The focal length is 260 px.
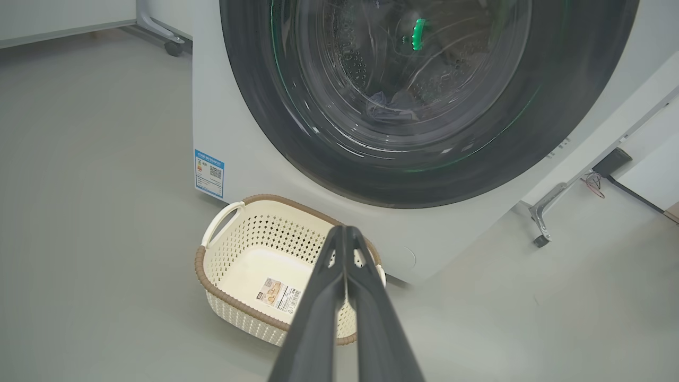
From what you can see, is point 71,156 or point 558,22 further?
point 71,156

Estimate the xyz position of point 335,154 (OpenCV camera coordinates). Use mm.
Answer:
(-9, -83, 445)

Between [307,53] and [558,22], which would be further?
[307,53]

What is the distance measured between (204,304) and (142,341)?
10.2 cm

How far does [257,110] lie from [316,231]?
0.831ft

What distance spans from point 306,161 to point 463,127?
0.838 ft

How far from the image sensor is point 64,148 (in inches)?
19.43

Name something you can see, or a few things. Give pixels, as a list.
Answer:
- clothes [393, 112]

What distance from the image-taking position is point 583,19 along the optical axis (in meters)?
0.25

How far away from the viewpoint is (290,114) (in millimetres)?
420

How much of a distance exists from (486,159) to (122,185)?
0.67m

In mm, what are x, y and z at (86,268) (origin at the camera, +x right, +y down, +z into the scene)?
(-417, 108, 402)

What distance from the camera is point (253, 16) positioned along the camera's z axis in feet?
1.11

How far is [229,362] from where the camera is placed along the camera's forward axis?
43.0 cm

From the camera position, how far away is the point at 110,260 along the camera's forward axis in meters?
0.43

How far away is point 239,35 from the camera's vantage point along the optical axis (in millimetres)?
352

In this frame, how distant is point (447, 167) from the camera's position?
1.297 ft

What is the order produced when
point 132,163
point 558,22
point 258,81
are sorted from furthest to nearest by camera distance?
point 132,163 > point 258,81 > point 558,22
